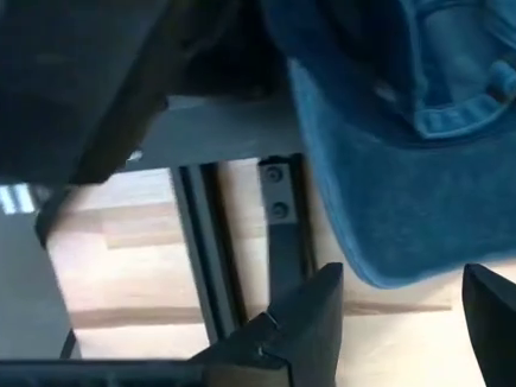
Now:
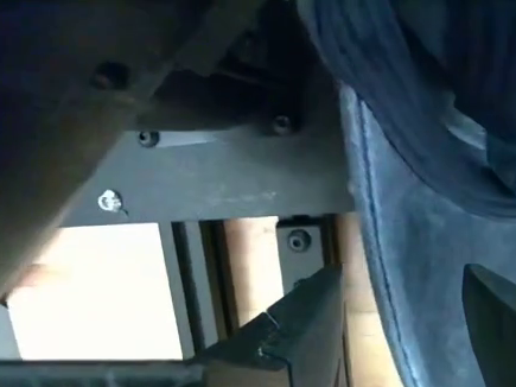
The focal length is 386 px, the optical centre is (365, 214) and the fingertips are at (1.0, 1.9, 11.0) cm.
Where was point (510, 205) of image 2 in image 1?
[415, 139]
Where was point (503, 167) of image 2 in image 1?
[406, 113]
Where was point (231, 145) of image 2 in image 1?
[222, 107]
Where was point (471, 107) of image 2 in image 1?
[382, 73]
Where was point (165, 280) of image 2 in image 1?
[176, 214]
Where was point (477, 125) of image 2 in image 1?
[389, 85]
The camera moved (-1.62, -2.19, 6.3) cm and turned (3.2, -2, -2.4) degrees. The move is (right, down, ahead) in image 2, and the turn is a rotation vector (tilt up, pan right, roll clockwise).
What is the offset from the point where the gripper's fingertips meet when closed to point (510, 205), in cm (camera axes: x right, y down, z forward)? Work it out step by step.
Same point in image 1: (415, 139)
Lens distortion: small
Without the rotation = (415, 139) rotated by (-3.2, 2, 2.4) degrees = (431, 163)
Disparity in x = 431 - 510 = -79 px
Pixels from centre = 431 - 365 = 66 px
Depth = (focal length * move right - pixels from centre * move ahead) / disparity = (386 * (-1.62) - 66 * 6.3) / (-79) = (-625.32 - 415.8) / (-79) = -1041.12 / (-79) = 13.2 cm
Right of the camera = (x - centre x) * depth / focal length = (510 - 365) * 13.2 / 386 = 5.0 cm
Down from the camera = (y - centre y) * depth / focal length = (205 - 214) * 13.2 / 386 = -0.3 cm
Offset = (right, down, depth) - fingertips = (5.0, -0.3, 13.2) - (1.0, 1.9, 11.0) = (4.0, -2.2, 2.2) cm
Is that point where the fingertips would close? no
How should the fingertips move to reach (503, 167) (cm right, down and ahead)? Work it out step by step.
Same point in image 1: (406, 113)
Lens distortion: small
Without the rotation = (406, 113) rotated by (-3.2, 2, 2.4) degrees = (423, 137)
Disparity in x = 423 - 503 = -80 px
Pixels from centre = 423 - 365 = 58 px
Depth = (focal length * move right - pixels from centre * move ahead) / disparity = (386 * (-1.62) - 58 * 6.3) / (-80) = (-625.32 - 365.4) / (-80) = -990.72 / (-80) = 12.4 cm
Right of the camera = (x - centre x) * depth / focal length = (503 - 365) * 12.4 / 386 = 4.4 cm
Down from the camera = (y - centre y) * depth / focal length = (167 - 214) * 12.4 / 386 = -1.5 cm
Offset = (right, down, depth) - fingertips = (4.4, -1.5, 12.4) - (1.0, 1.9, 11.0) = (3.4, -3.4, 1.4) cm
Is that point where the fingertips would close? no
